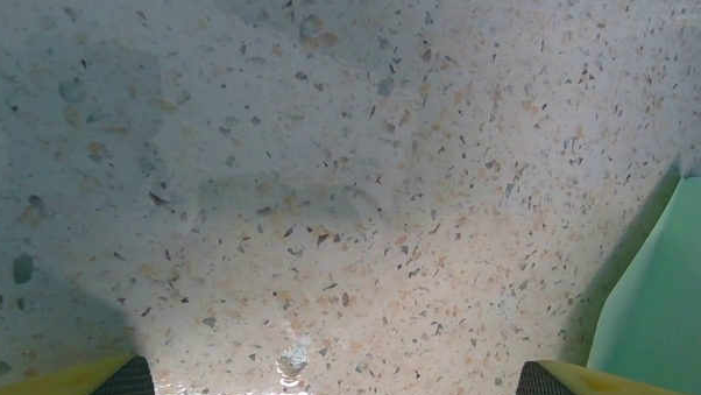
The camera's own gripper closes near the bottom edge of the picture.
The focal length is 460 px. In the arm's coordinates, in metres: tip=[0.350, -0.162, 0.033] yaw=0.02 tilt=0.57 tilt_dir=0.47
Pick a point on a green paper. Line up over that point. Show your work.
Green paper: at (645, 308)
Going straight down, the gripper lands at: (289, 333)
Gap right in the image ≈ 0.145 m
Gap up in the image ≈ -0.022 m, ignoring height (the point only appears above the landing spot because of the viewpoint)
Image right, in the arm's axes = (cos(yaw), sin(yaw)) = (cos(0.02), sin(0.02)) = (1.000, 0.020)
Image up, in the arm's axes = (-sin(yaw), cos(yaw)) = (-0.020, 1.000)
Move = gap right × image right + gap up × image up = 0.145 × (1.000, 0.020) + (-0.022) × (-0.020, 1.000) = (0.145, -0.019) m
New position = tip + move = (0.350, -0.162) + (0.145, -0.019) = (0.495, -0.181) m
Distance to move = √(0.145² + (-0.019)²) = 0.146 m
Already lined up (within 0.02 m)? 0.146 ≥ 0.02, so no
